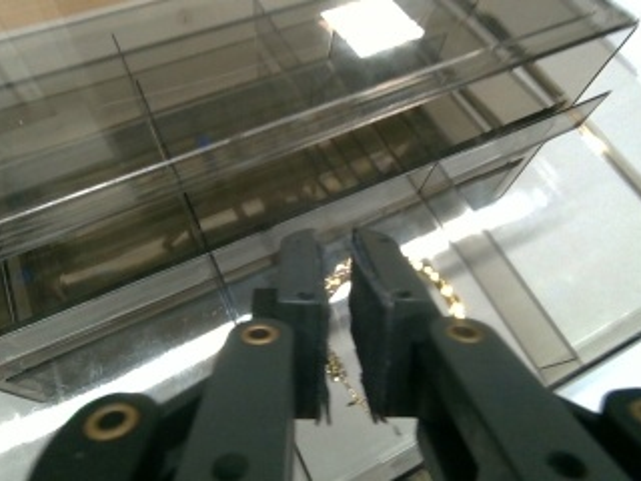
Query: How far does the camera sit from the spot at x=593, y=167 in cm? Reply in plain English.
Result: The depth is 25.6 centimeters.
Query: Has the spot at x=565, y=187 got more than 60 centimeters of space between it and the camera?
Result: No
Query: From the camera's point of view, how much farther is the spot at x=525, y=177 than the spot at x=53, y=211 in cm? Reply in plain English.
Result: The gap is 14.1 centimeters.
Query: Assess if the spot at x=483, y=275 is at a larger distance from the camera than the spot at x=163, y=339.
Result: Yes
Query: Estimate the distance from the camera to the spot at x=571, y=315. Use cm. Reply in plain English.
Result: That's 21.2 centimeters.
